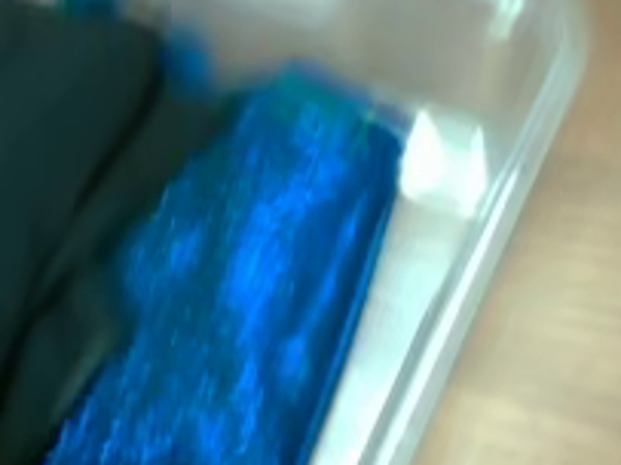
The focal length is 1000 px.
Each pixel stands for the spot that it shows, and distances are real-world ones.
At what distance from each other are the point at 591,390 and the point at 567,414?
0.58 inches

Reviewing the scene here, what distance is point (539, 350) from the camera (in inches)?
16.97

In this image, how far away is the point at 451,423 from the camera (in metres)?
0.43

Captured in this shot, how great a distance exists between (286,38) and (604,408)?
0.21 metres

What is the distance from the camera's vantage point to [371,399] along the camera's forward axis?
16.92 inches

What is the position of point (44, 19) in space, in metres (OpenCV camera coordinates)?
(-0.113, -0.091, 0.420)

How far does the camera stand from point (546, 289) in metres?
0.44

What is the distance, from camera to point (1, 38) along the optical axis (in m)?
0.42

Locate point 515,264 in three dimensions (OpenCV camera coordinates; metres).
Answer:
(0.091, 0.014, 0.441)

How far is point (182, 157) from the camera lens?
410mm

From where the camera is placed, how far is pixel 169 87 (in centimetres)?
43.2

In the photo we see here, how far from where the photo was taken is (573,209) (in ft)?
1.46

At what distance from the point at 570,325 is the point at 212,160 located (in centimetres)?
16.9

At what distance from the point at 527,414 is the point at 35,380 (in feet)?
0.65

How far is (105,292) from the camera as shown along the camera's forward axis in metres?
0.39

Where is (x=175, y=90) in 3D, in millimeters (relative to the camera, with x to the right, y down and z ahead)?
(-58, -62, 431)
